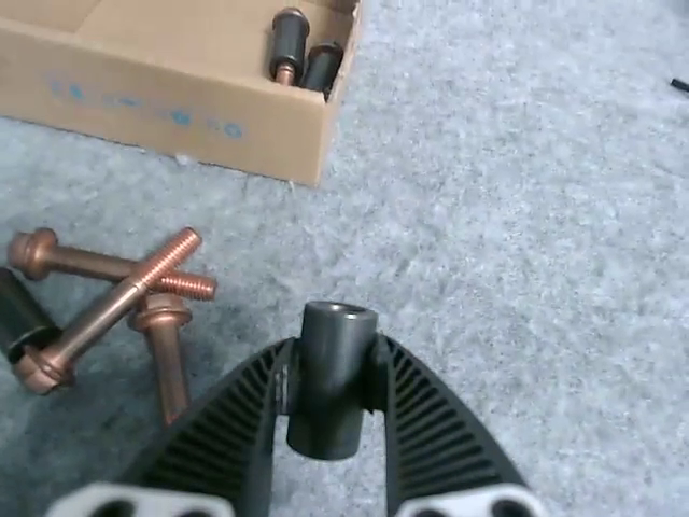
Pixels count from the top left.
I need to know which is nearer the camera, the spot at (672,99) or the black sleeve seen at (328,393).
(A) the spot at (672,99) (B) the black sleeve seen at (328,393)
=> B
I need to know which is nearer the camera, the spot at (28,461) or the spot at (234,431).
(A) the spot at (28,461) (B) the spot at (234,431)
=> B
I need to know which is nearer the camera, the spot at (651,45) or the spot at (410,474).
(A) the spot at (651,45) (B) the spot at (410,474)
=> B
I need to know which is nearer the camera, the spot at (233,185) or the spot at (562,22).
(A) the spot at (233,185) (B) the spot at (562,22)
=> A
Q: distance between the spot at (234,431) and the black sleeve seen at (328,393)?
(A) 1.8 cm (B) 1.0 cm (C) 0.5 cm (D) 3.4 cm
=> D
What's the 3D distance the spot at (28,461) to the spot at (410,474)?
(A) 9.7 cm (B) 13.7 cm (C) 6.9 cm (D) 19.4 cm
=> B
